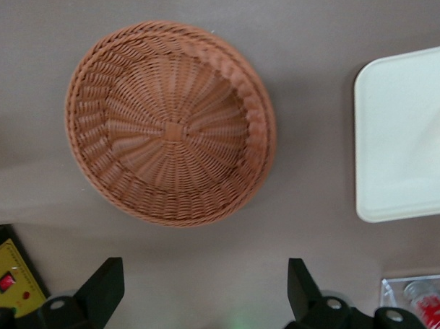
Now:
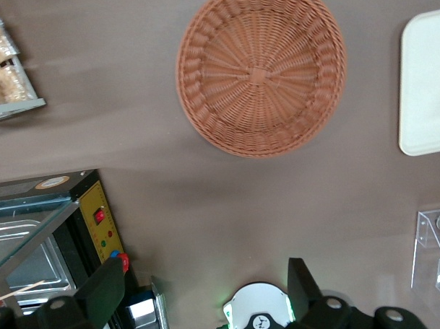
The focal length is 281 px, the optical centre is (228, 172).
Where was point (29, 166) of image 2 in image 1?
out of view
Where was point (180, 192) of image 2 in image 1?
[105, 249]
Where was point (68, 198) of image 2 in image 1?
out of view
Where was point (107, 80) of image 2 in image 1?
[1, 132]
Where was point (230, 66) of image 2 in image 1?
[140, 120]
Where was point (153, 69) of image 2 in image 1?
[52, 121]
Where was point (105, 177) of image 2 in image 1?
[20, 233]
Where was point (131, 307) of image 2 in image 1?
out of view
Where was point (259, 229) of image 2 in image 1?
[198, 289]
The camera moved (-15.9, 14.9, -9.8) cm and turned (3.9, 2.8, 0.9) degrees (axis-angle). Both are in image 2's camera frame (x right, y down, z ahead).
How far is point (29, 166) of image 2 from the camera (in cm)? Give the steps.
In image 1: out of view, so can't triangulate
Depth by eye ≈ 60.2 cm
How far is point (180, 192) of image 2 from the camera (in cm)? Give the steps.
In image 1: (105, 249)
Lens distortion: small
Corrected for the turn = (105, 249) rotated by (-3.9, -2.8, -0.9) degrees = (87, 274)
Parallax in x = 87 - 180 = -93 px
Pixels from centre = 87 - 228 = -141 px
Depth = (focal length · move right - pixels from centre · move ahead) / parallax = (281 · (-15.9) - (-141) · (-9.8)) / (-93) = (-4467.9 - 1381.8) / (-93) = -5849.7 / (-93) = 62.9 cm
